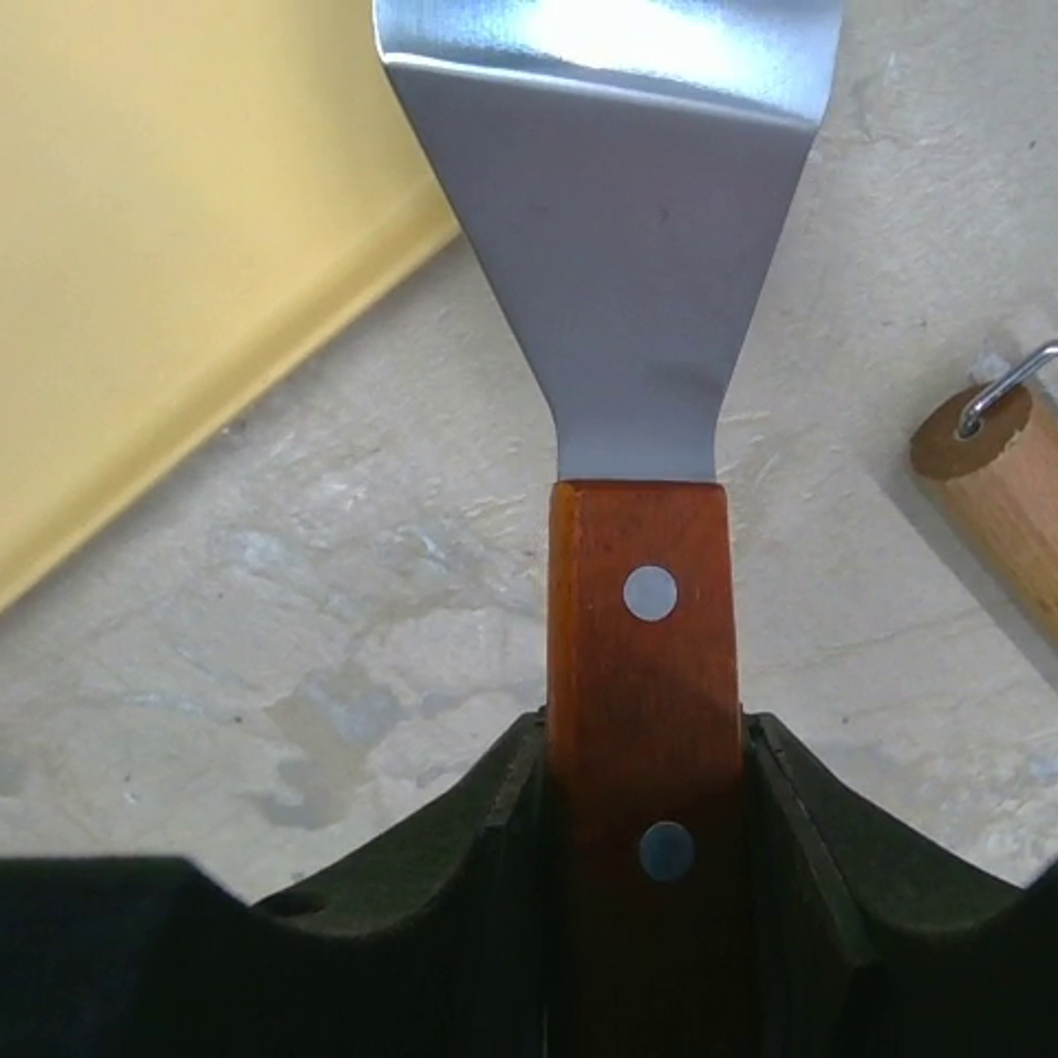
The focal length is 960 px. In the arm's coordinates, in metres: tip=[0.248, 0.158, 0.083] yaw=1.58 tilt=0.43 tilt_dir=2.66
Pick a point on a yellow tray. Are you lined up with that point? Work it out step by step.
Yellow tray: at (71, 203)
Spot straight below the gripper: (651, 711)
Error right in the picture ≈ -0.087 m
Error up in the picture ≈ 0.069 m
Picture right, in the arm's axes = (cos(yaw), sin(yaw)) = (cos(1.58), sin(1.58)) = (-0.009, 1.000)
Picture up, in the arm's axes = (-sin(yaw), cos(yaw)) = (-1.000, -0.009)
Move = error right × picture right + error up × picture up = -0.087 × (-0.009, 1.000) + 0.069 × (-1.000, -0.009) = (-0.068, -0.088) m
Target = tip + move = (0.248, 0.158) + (-0.068, -0.088) = (0.180, 0.070) m
Length of the move = √((-0.068)² + (-0.088)²) = 0.111 m
Lined up (within 0.02 m)? 0.111 ≥ 0.02, so no
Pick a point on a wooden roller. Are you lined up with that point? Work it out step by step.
Wooden roller: at (1012, 479)
Spot straight below the gripper: (651, 711)
Error right in the picture ≈ 0.085 m
Error up in the picture ≈ 0.015 m
Picture right, in the arm's axes = (cos(yaw), sin(yaw)) = (cos(1.58), sin(1.58)) = (-0.009, 1.000)
Picture up, in the arm's axes = (-sin(yaw), cos(yaw)) = (-1.000, -0.009)
Move = error right × picture right + error up × picture up = 0.085 × (-0.009, 1.000) + 0.015 × (-1.000, -0.009) = (-0.016, 0.085) m
Target = tip + move = (0.248, 0.158) + (-0.016, 0.085) = (0.232, 0.243) m
Length of the move = √((-0.016)² + 0.085²) = 0.086 m
Lined up (within 0.02 m)? 0.086 ≥ 0.02, so no
